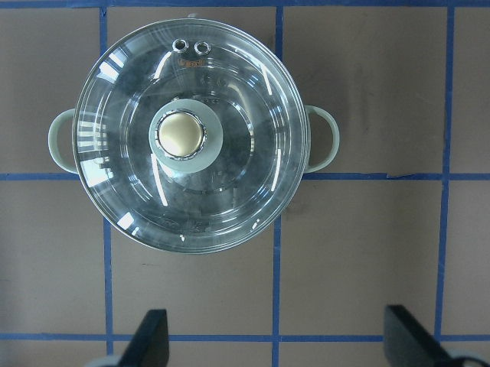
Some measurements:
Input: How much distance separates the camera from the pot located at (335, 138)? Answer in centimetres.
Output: 36.6
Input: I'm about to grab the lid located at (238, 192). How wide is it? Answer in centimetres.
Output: 23.9
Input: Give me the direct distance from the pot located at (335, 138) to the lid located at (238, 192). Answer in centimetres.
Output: 13.5
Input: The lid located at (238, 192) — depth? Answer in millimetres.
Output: 432
